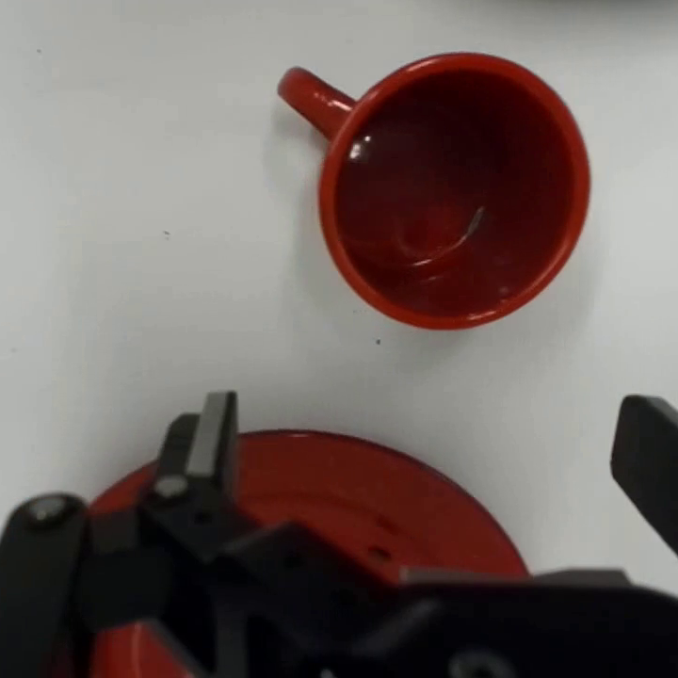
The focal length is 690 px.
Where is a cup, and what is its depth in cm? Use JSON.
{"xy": [456, 199], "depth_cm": 30.6}
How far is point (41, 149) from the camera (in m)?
0.295
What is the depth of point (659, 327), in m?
0.324
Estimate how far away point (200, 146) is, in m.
0.297
